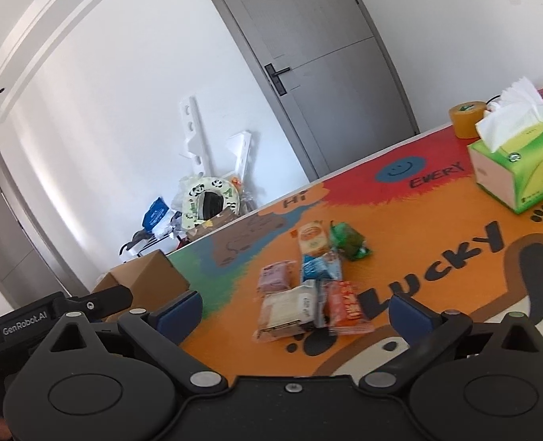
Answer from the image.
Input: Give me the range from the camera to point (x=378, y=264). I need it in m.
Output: 0.31
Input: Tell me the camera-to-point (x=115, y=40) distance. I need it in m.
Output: 1.65
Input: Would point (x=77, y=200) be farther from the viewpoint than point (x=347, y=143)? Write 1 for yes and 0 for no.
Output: 1
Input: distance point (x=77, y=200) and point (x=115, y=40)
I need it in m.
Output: 1.38
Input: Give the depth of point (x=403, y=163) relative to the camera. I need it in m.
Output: 0.49
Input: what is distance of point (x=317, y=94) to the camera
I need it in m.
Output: 1.78
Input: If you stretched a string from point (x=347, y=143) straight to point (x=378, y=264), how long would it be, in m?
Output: 1.74
